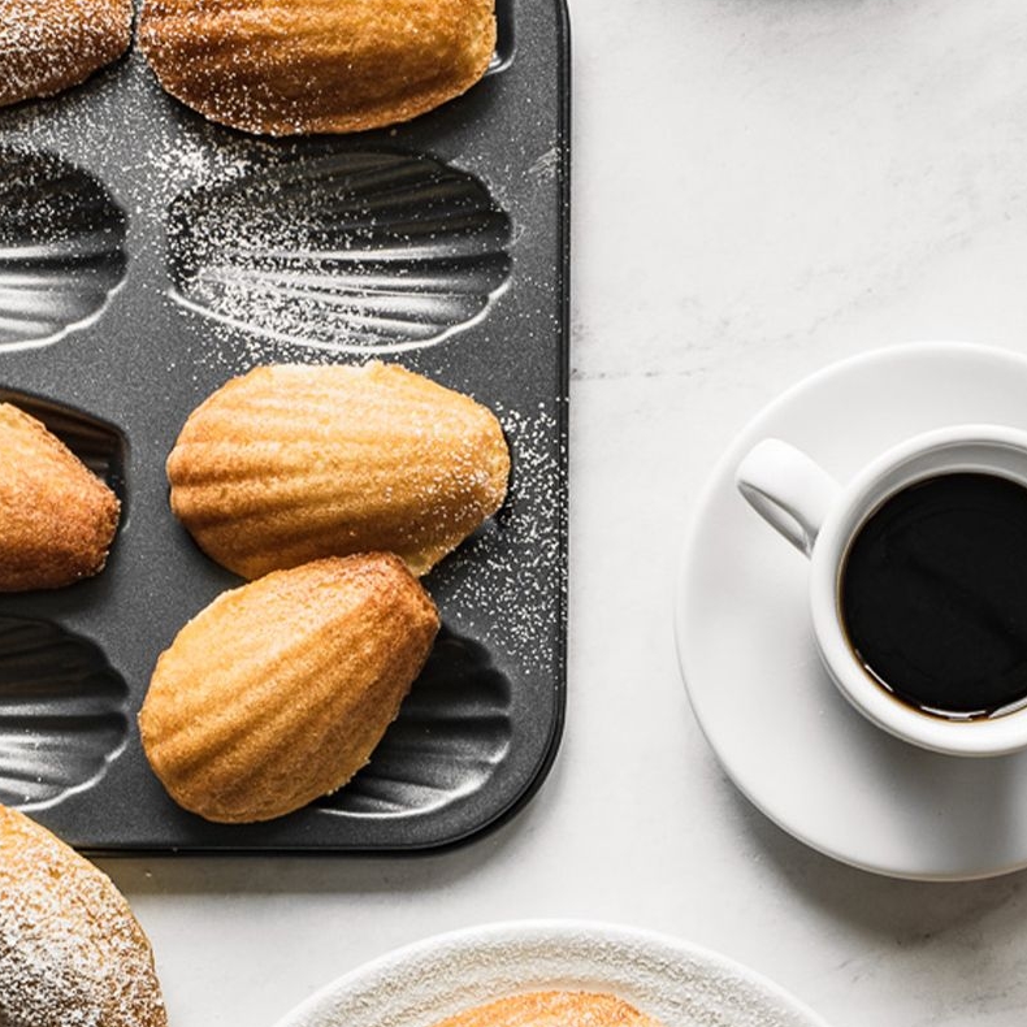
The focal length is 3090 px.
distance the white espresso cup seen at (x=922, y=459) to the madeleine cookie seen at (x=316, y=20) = 16.2 centimeters.
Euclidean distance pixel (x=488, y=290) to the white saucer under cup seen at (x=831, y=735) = 12.7 centimeters.
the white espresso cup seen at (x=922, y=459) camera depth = 65.8 centimeters.
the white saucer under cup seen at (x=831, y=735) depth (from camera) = 68.8 centimeters.
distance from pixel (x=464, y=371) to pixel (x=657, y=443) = 5.0 centimeters.
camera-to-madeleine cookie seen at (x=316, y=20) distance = 67.0 centimeters.
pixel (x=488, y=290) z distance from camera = 69.9 centimeters.
